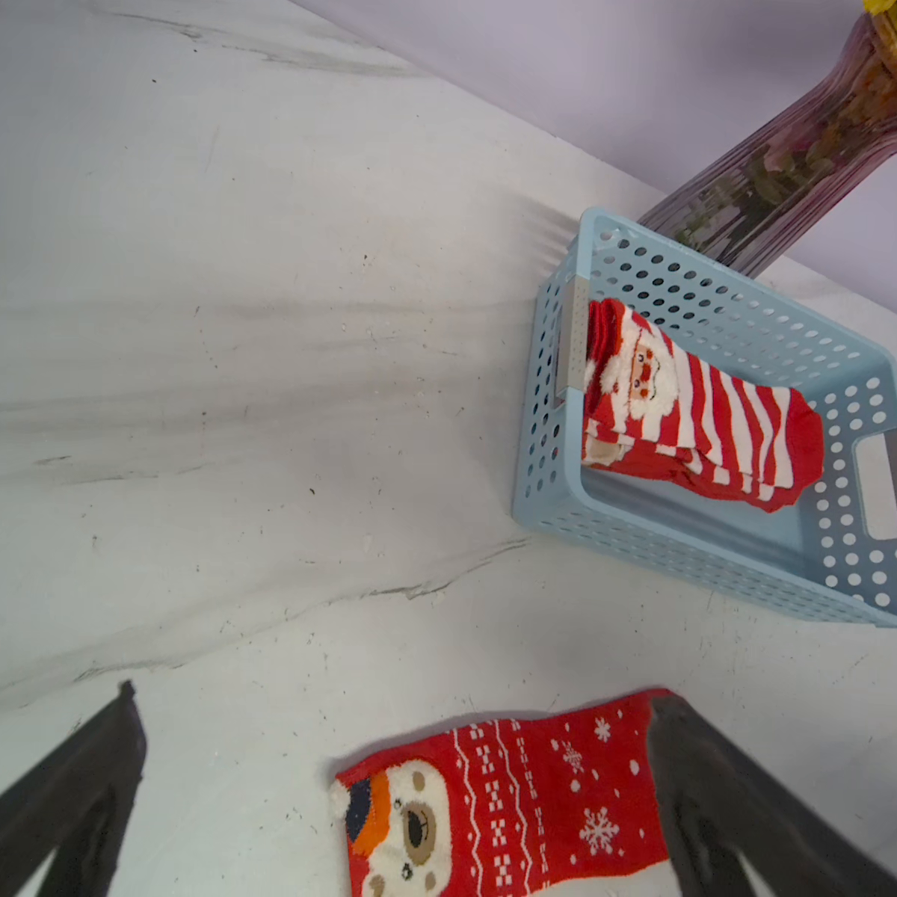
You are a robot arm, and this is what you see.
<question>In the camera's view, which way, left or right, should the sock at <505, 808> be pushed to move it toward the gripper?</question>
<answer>left</answer>
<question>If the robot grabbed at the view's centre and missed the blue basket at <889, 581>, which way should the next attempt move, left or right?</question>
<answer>right</answer>
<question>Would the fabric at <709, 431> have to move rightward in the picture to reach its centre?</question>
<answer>no</answer>
